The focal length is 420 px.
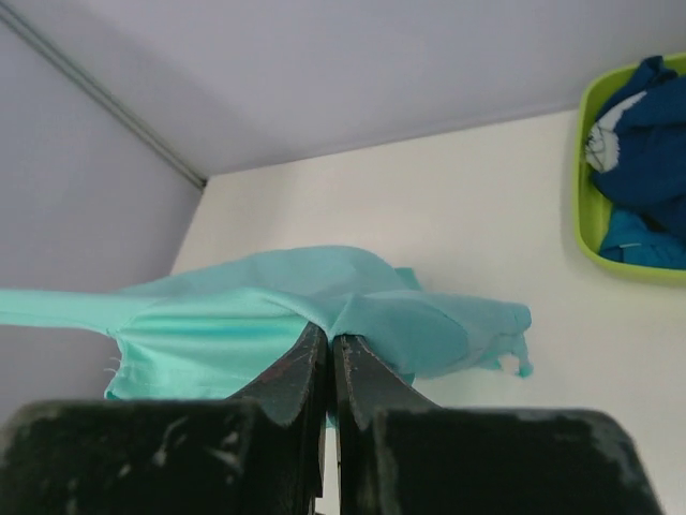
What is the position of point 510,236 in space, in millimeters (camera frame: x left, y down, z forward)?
(-271, -39, 675)

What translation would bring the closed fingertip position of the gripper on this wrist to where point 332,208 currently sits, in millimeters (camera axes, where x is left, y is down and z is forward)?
(18, -130, 738)

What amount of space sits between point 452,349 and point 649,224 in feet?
1.830

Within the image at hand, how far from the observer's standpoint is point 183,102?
942mm

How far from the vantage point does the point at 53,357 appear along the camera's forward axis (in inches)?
33.73

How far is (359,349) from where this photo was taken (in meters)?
0.104

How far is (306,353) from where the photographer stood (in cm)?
10.0

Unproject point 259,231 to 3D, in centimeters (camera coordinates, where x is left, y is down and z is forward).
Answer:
(18.9, -6.8, 95.7)

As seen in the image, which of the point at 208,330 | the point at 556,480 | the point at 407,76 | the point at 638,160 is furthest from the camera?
the point at 407,76

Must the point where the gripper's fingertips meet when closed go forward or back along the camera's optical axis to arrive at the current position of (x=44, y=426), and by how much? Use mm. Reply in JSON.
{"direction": "back", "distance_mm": 117}

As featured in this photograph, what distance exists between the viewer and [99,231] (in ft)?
3.124

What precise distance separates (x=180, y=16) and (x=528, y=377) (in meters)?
0.828

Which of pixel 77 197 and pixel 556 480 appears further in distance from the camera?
pixel 77 197

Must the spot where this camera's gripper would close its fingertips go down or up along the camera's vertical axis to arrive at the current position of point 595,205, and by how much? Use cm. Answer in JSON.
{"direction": "up", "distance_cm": 10.4}

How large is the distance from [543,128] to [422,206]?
0.834 ft

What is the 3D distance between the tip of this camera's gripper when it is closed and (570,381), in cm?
51.2

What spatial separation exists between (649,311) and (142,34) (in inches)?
38.00

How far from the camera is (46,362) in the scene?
84.5 centimetres

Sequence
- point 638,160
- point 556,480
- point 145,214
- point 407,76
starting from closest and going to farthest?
point 556,480
point 638,160
point 407,76
point 145,214

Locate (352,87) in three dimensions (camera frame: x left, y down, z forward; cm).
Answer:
(-1.8, -33.7, 81.4)

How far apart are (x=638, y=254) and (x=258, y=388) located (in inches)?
25.10

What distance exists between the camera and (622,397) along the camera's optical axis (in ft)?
1.667

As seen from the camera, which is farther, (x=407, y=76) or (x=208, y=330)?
(x=407, y=76)

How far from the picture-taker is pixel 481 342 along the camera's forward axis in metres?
0.191

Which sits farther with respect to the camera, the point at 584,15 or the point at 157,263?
the point at 157,263

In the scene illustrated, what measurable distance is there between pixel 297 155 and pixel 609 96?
64.6 cm

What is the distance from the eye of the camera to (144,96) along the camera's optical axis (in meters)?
0.944
